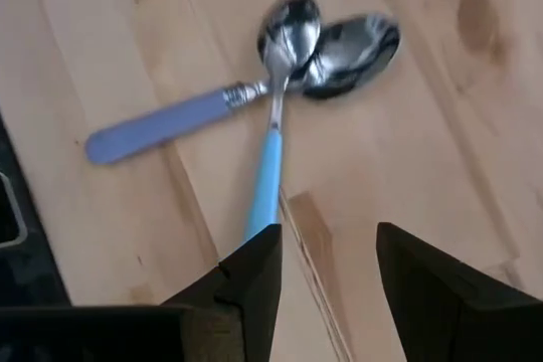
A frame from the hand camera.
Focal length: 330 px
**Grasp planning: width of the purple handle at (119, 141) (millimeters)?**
about 15 mm

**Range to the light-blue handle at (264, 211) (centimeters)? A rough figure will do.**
about 15 cm

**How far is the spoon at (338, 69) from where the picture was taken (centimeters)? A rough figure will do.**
about 14 cm

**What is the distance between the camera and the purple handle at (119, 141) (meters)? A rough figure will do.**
about 0.17 m

